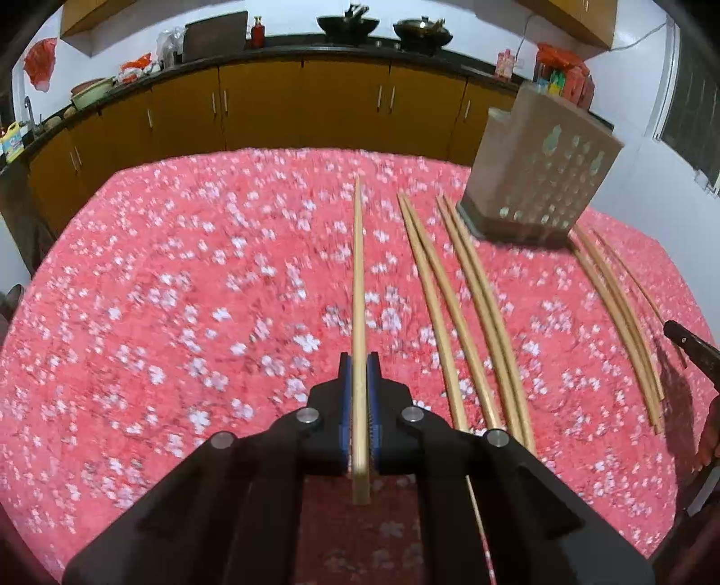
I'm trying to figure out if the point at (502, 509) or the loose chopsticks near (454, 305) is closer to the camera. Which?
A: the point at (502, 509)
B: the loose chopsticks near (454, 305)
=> A
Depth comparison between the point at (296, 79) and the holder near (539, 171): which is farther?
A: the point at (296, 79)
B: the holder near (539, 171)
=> A
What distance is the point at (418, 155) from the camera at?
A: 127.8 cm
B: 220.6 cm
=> A
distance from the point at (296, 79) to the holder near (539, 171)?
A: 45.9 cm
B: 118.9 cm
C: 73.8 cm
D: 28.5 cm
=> B
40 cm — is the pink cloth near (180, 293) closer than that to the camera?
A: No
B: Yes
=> B
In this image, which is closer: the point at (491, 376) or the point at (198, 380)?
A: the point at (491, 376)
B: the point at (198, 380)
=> B
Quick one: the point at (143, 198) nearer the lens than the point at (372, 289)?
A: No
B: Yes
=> A
